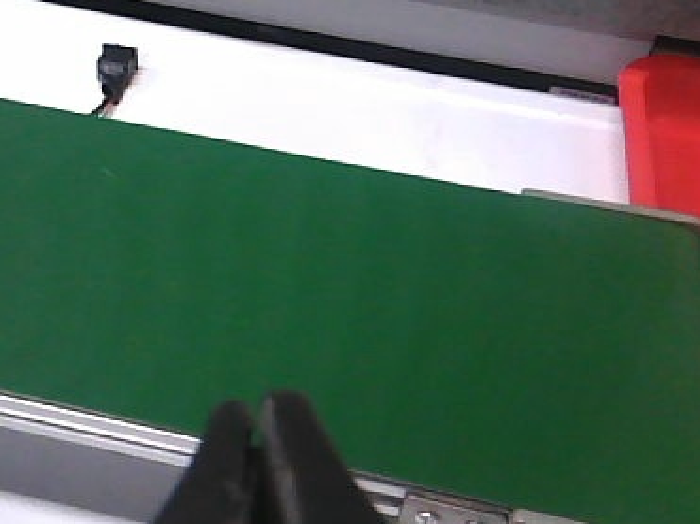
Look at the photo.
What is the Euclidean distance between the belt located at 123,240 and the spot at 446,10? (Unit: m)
0.269 meters
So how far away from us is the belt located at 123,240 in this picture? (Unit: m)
0.358 meters, roughly.
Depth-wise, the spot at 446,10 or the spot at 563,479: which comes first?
Should be the spot at 563,479.
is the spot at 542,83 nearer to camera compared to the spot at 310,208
no
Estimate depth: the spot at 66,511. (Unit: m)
It's roughly 0.357 meters from the lens.
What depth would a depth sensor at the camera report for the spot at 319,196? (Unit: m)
Roughly 0.384 meters.
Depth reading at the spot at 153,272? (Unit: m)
Maybe 0.349 meters.
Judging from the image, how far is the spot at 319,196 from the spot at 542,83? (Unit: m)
Roughly 0.235 meters in a straight line.
